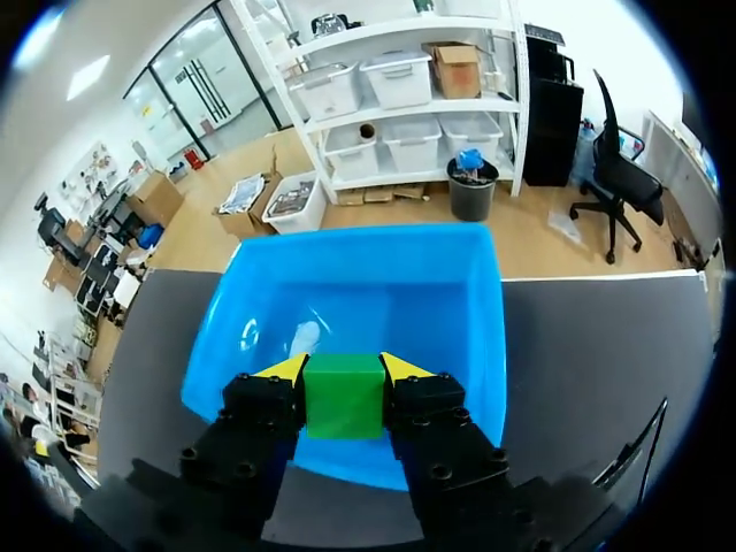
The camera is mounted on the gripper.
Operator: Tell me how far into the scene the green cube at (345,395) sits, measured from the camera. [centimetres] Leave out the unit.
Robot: 8.9
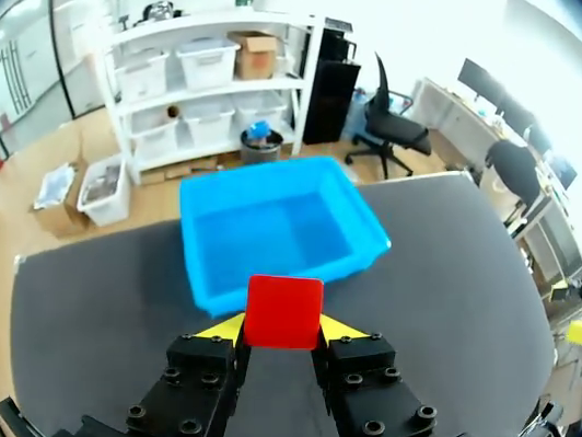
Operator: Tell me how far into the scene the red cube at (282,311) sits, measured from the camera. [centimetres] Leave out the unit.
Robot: 9.5
